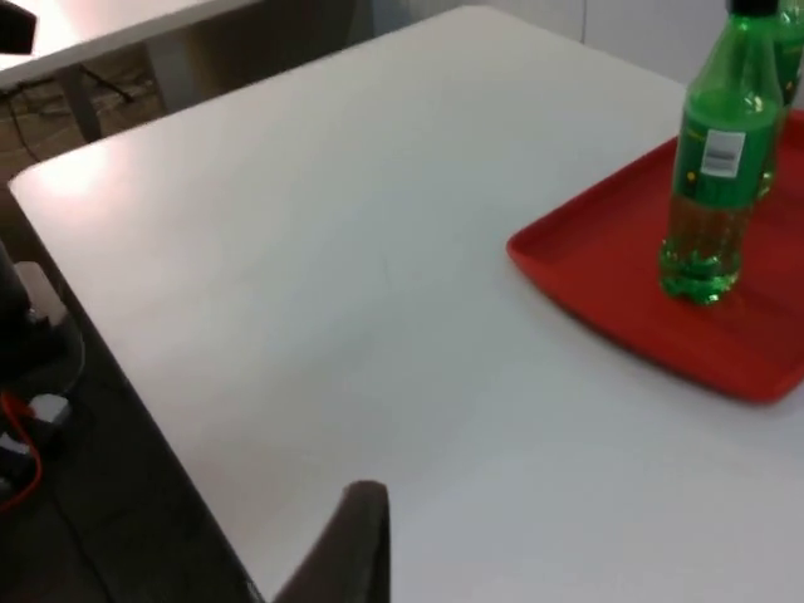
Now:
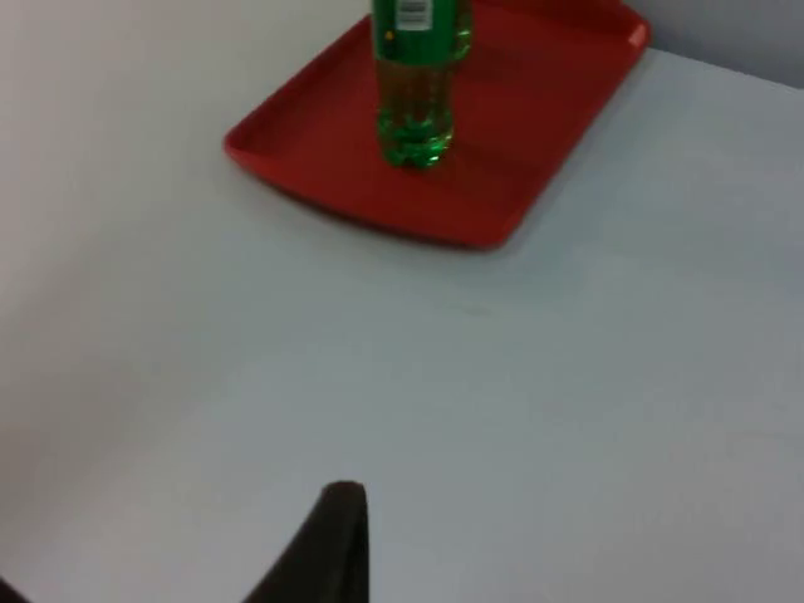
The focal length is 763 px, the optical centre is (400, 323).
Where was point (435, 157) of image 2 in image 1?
[715, 296]
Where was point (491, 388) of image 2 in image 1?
[735, 551]
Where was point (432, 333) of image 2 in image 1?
[680, 476]
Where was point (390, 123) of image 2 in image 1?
[674, 255]
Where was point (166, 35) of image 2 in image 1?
[475, 139]
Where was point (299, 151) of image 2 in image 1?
[576, 265]
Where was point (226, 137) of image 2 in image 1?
[511, 240]
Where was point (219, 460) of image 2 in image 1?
[448, 544]
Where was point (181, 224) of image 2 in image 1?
[455, 313]
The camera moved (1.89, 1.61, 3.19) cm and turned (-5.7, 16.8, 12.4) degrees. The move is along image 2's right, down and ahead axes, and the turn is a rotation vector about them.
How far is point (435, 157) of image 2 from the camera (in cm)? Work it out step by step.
Match in image 1: (715, 296)
Lens distortion: small
With the camera's turn undone = (715, 296) rotated by (5.7, -16.8, -12.4) degrees = (459, 184)
Disparity in y = 184 - 157 = 27 px
Pixels from centre = 184 - 323 = -139 px
Depth = (focal length * move down - pixels from centre * move ahead) / disparity = (763 * 1.61 - (-139) * 3.19) / 27 = (1228.43 - (-443.41)) / 27 = 1671.84 / 27 = 61.9 cm
